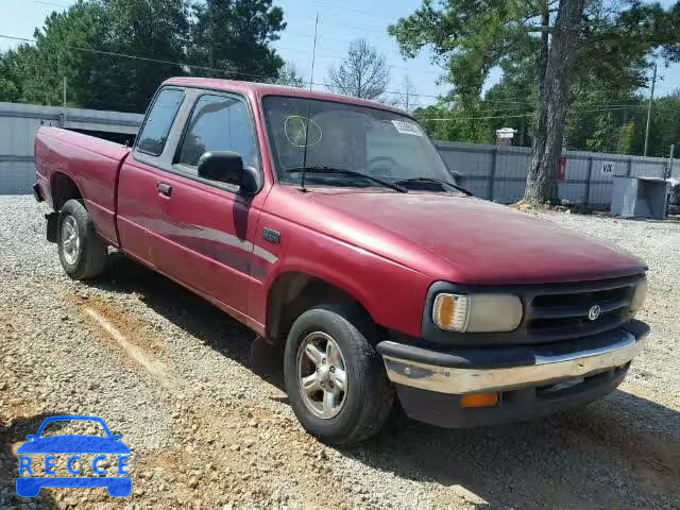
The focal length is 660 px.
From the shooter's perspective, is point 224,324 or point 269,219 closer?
point 269,219

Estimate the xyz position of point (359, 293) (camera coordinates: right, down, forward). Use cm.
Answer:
(10, 19, 326)

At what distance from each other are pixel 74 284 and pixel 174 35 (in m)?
40.5

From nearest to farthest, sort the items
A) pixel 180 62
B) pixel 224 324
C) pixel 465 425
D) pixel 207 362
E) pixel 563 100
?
pixel 465 425 < pixel 207 362 < pixel 224 324 < pixel 563 100 < pixel 180 62

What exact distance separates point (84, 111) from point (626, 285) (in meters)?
20.1

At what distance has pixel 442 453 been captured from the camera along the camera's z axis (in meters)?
3.69

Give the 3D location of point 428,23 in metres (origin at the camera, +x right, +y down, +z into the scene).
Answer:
(2.86, -7.45, 21.23)

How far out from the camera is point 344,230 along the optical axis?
3.40 m

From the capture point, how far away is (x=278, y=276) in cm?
377

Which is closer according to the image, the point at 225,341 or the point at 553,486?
the point at 553,486

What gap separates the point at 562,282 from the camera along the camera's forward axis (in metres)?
3.17

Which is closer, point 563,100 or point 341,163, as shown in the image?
point 341,163

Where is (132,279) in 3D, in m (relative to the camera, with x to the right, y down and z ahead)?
(-2.06, 0.25, 6.55)

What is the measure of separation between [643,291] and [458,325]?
4.82 ft

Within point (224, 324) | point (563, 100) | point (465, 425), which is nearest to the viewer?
point (465, 425)

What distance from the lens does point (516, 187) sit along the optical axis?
25.6m

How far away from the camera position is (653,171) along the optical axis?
3153cm

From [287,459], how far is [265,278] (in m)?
1.03

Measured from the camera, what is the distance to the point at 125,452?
332 centimetres

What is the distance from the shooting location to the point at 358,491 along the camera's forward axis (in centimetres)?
322

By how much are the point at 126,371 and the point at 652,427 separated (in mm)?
3425

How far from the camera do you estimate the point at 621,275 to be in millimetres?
3479

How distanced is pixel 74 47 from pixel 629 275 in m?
44.1
